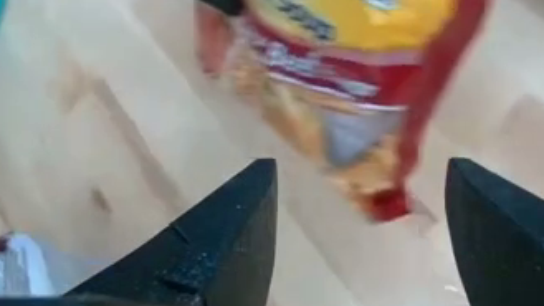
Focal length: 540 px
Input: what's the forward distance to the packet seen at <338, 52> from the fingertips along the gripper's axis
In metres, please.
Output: 0.071 metres
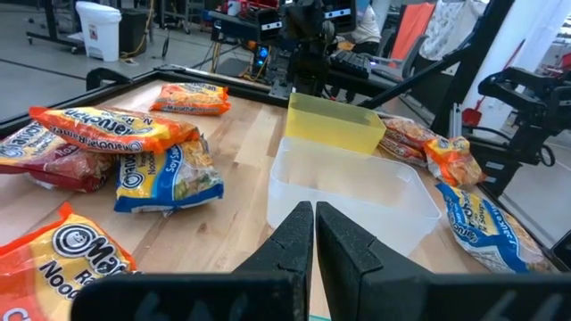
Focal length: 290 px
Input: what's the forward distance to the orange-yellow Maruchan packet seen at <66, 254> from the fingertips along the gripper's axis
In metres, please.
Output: 0.049 metres
